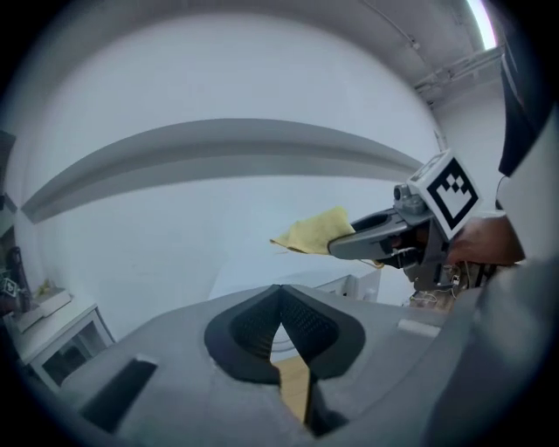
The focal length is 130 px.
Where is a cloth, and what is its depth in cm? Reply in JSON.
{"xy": [312, 230], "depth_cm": 18.2}
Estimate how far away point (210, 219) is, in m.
0.504
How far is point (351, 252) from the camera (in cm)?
14.9
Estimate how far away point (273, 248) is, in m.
0.577
